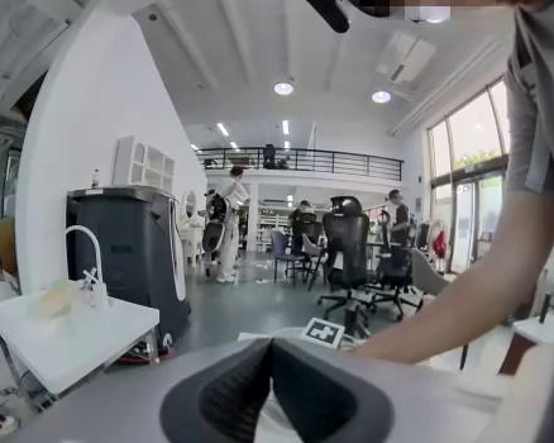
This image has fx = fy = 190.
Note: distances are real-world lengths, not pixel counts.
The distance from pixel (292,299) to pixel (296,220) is 1.4m.
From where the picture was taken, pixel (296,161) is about 6.7m away.
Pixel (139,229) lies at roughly 0.9m from the camera.
